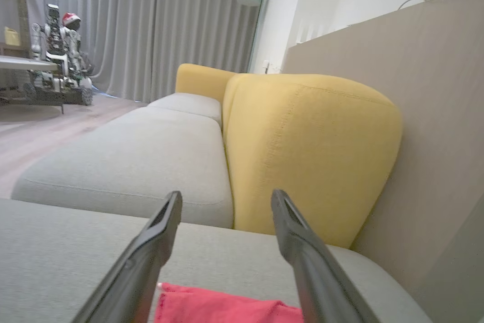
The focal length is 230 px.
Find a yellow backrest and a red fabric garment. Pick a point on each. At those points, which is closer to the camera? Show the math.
Yellow backrest: at (312, 126), depth ≈ 44.0 cm
Red fabric garment: at (189, 305), depth ≈ 21.3 cm
Depths: 21.3 < 44.0
Answer: red fabric garment
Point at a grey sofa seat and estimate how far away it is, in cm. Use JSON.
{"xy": [144, 157], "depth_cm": 66.7}
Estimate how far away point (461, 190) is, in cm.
35.6
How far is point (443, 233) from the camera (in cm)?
37.6
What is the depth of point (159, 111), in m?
1.31
